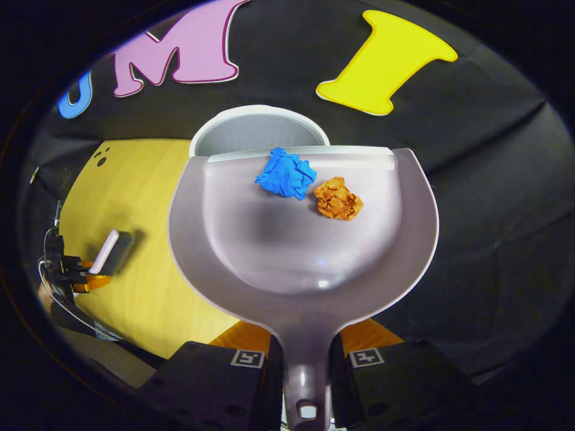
Q1. What's nearer the camera in this picture, point (318, 84) or the orange wad near (338, 199)?
A1. the orange wad near (338, 199)

Q2. If I'm looking through this camera, how far away is the blue wad near (286, 173)? Give it in m. Round it.
A2. 0.17m

Q3. which is deeper the garbage bin near (254, 129) or the dustpan near (302, 239)
A3. the garbage bin

Q4. Figure out the depth difference between point (457, 154) and the closer point (320, 209)
Give it in m. Round it.
A4. 0.14m

Q5. Tell me the distance from the camera to point (391, 191). Give it in m. Round it.
A5. 0.16m

Q6. What is the distance between the camera and point (348, 252)? Give it in m. Round it.
A6. 0.15m

Q7. Point (208, 217) is how far from the camera? Give it in m. Round it.
A7. 0.17m

Q8. Is point (197, 185) more distant from the camera than 0.09m? True or false?
A8. true

